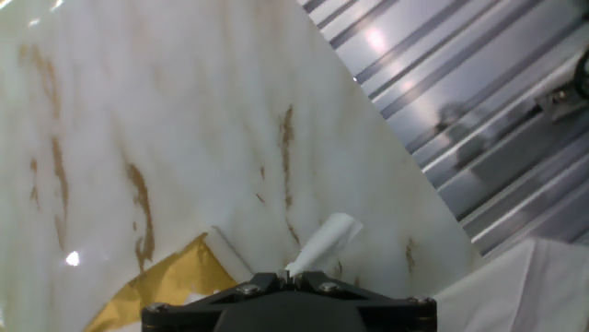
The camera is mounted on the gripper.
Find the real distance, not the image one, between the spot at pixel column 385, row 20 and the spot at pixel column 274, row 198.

Roughly 19.5 centimetres

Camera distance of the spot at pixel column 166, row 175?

Roughly 38.7 centimetres

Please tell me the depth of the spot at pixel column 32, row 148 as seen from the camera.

Roughly 38.6 centimetres

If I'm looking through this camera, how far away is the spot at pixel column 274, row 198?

Roughly 38.8 centimetres

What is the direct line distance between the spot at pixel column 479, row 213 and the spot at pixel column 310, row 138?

Roughly 17.3 centimetres

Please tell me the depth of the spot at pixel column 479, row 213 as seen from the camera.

Roughly 39.1 centimetres

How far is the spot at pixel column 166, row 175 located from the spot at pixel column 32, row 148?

Roughly 12.5 centimetres

